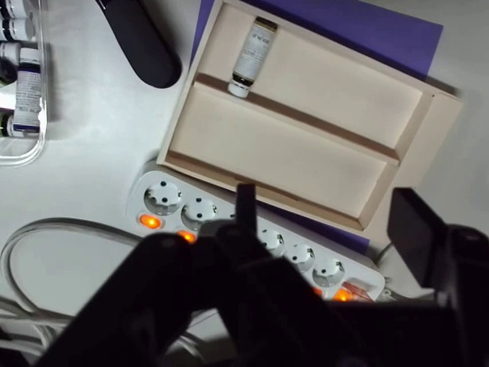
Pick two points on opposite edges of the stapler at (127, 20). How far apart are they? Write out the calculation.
True span ≈ 3.6 cm
Edges: (112, 30), (146, 9)
Apparent span = √((146 − 112)² + (30 − 9)²) = 40 px
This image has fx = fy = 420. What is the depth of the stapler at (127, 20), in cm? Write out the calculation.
Distance from the camera = focal length × true span / apparent span = 420 × 3.6 / 40 = 37.8 cm
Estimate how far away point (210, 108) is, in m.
0.443
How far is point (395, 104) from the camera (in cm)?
47.3
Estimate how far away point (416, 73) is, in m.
0.470
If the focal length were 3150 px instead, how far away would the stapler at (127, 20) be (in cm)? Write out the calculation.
Distance from the camera = focal length × true span / apparent span = 3150 × 3.6 / 40 = 283.5 cm
